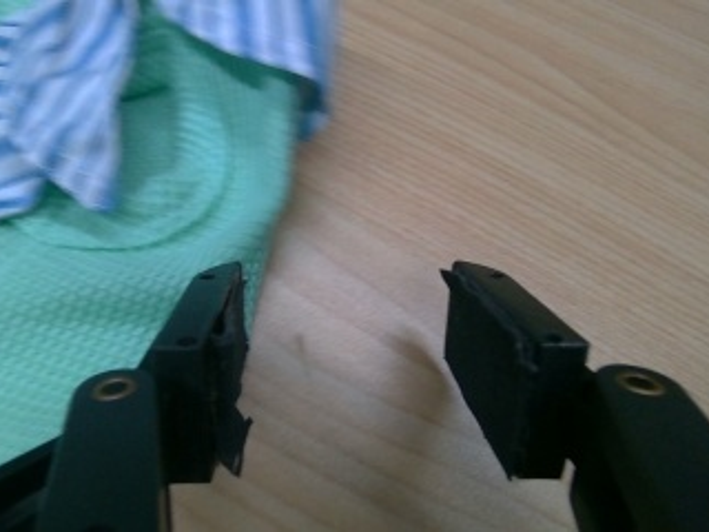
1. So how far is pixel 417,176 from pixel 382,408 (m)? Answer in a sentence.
Pixel 382,408 lies at a distance from pixel 417,176 of about 0.068 metres.
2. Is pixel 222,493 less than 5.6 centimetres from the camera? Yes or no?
no
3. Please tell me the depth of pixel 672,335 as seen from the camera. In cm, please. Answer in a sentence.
Pixel 672,335 lies at roughly 13.3 centimetres from the camera.
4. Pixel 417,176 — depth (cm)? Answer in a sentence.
Pixel 417,176 lies at roughly 14.3 centimetres from the camera.
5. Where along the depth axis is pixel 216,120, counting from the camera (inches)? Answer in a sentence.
Looking through the camera, pixel 216,120 is about 5.0 inches away.
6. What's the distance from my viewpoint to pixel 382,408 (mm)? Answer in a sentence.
Looking through the camera, pixel 382,408 is about 111 millimetres away.
